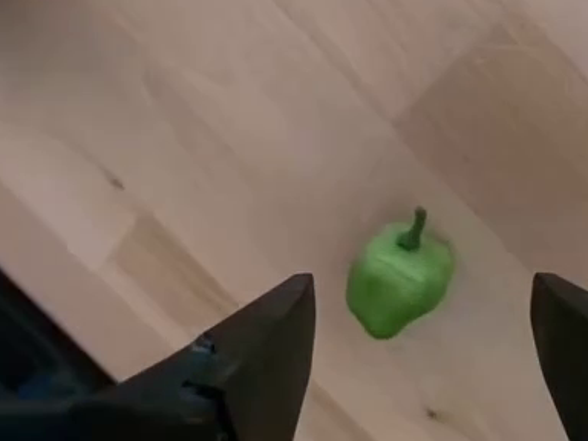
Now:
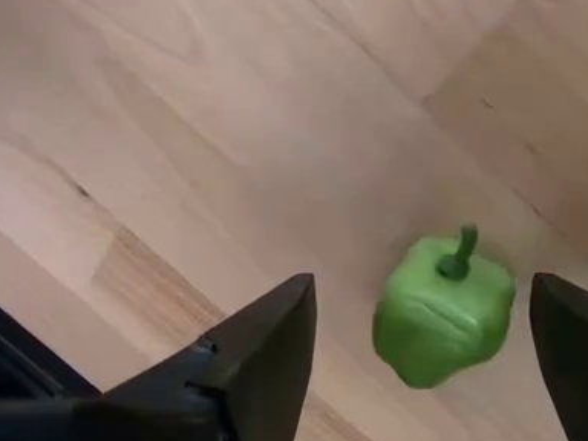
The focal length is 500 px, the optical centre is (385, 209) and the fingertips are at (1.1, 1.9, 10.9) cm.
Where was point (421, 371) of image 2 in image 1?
[382, 322]
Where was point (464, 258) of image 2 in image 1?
[417, 233]
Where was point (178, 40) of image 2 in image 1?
[213, 67]
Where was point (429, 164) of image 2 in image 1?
[394, 168]
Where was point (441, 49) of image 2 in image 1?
[407, 87]
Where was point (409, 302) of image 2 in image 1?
[375, 263]
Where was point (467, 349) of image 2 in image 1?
[417, 301]
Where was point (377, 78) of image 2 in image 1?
[361, 105]
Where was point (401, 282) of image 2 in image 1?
[369, 249]
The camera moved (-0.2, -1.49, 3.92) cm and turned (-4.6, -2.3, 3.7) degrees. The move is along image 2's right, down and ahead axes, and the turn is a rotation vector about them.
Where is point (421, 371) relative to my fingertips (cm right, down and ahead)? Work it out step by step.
In image 1: (382, 322)
Lens distortion: small
Without the rotation = (382, 322) rotated by (4.6, 2.3, -3.7) degrees = (408, 280)
Shift in y = 280 - 371 = -91 px
Pixels from centre = 280 - 209 = 71 px
Depth = (focal length * move down - pixels from centre * move ahead) / shift = (500 * (-1.49) - 71 * 3.92) / (-91) = (-745 - 278.32) / (-91) = -1023.32 / (-91) = 11.2 cm
Right of the camera = (x - centre x) * depth / focal length = (421 - 385) * 11.2 / 500 = 0.8 cm
Down from the camera = (y - centre y) * depth / focal length = (371 - 209) * 11.2 / 500 = 3.6 cm
Offset = (right, down, depth) - fingertips = (0.8, 3.6, 11.2) - (1.1, 1.9, 10.9) = (-0.3, 1.7, 0.3) cm
Between the fingers? maybe
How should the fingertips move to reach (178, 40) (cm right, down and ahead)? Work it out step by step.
In image 1: (213, 67)
Lens distortion: small
Without the rotation = (213, 67) rotated by (4.6, 2.3, -3.7) degrees = (221, 36)
Shift in x = 221 - 178 = 43 px
Pixels from centre = 221 - 385 = -164 px
Depth = (focal length * move right - pixels from centre * move ahead) / shift = (500 * (-0.2) - (-164) * 3.92) / 43 = (-100 - (-642.88)) / 43 = 542.88 / 43 = 12.6 cm
Right of the camera = (x - centre x) * depth / focal length = (178 - 385) * 12.6 / 500 = -5.2 cm
Down from the camera = (y - centre y) * depth / focal length = (40 - 209) * 12.6 / 500 = -4.3 cm
Offset = (right, down, depth) - fingertips = (-5.2, -4.3, 12.6) - (1.1, 1.9, 10.9) = (-6.3, -6.2, 1.7) cm
Between the fingers? no
